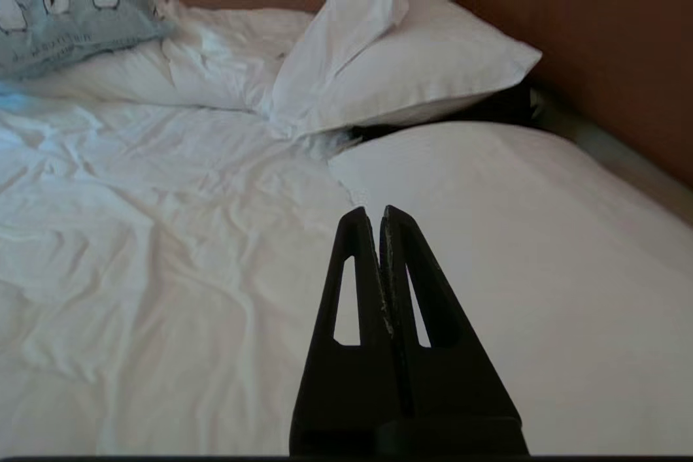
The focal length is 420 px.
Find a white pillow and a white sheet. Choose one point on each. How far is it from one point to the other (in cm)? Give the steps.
White pillow: at (443, 61), depth ≈ 82.1 cm
White sheet: at (133, 223), depth ≈ 69.6 cm
Difference across the image ≈ 63.1 cm
Depth difference = 82.1 − 69.6 = 12.5 cm
Total distance = √(difference across the image² + depth difference²) = √(63.1² + 12.5²) = 64.3 cm
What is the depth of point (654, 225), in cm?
38.3
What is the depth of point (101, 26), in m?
1.084
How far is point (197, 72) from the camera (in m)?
1.116
